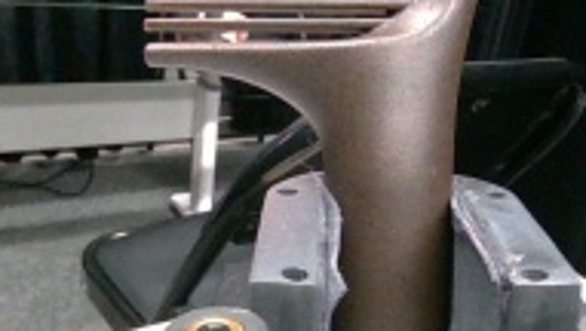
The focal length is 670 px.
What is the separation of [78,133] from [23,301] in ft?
1.330

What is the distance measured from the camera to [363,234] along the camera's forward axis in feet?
0.312

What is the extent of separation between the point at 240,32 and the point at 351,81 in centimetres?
1.8

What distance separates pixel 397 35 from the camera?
92mm

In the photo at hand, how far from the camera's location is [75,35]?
5.675 feet

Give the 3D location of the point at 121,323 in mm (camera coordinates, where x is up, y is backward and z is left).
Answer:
(-179, -747, 192)

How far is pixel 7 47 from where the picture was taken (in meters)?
1.669

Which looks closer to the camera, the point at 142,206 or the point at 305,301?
the point at 305,301

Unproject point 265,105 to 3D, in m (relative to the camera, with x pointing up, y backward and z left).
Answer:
(0.205, -2.385, 0.092)

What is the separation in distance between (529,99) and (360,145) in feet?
1.952

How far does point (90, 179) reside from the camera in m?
1.971

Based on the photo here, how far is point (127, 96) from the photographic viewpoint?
159.3 cm

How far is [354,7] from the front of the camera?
96 millimetres

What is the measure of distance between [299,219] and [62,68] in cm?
177.0

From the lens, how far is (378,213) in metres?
0.094

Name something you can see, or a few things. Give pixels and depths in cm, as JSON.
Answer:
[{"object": "brown comb", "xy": [388, 173], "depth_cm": 9.4}]

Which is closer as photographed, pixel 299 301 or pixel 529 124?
pixel 299 301

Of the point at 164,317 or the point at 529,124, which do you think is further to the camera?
the point at 529,124
